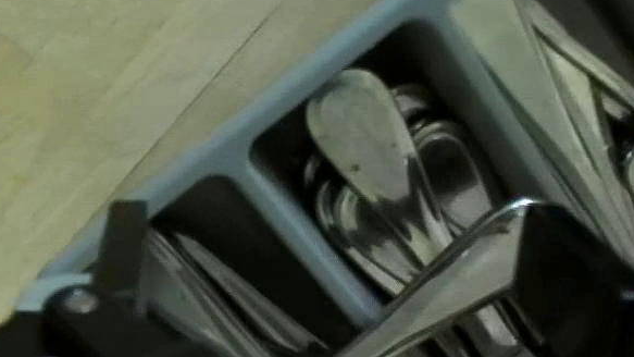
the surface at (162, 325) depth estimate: 253 mm.
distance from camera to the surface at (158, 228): 244 mm.
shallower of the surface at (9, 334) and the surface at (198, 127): The surface at (9, 334).
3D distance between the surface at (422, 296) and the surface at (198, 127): 84 mm.
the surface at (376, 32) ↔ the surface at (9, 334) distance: 126 mm.
